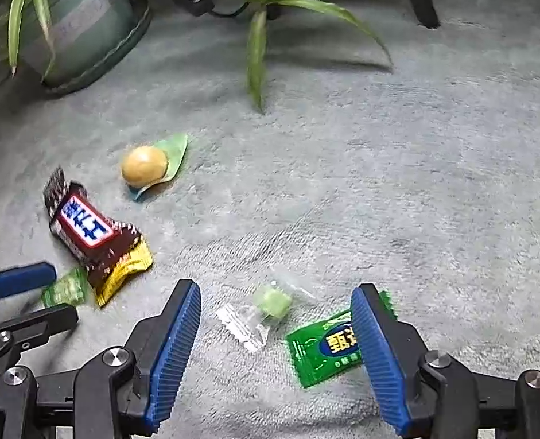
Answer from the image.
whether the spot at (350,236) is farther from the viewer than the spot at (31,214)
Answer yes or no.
No.

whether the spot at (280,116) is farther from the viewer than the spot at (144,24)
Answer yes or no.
No.

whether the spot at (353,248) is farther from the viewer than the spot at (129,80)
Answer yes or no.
No.

